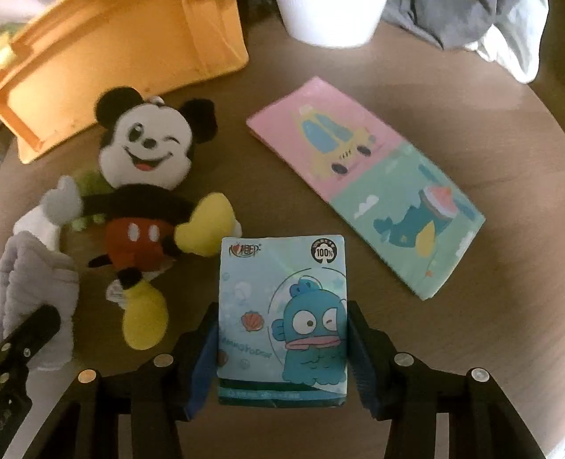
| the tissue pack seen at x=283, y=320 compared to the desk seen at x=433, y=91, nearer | the tissue pack |
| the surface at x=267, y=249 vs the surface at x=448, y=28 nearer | the surface at x=267, y=249 |
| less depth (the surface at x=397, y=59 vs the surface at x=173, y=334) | the surface at x=173, y=334 |
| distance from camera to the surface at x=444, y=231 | 15.1 cm |
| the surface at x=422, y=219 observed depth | 15.4 cm |
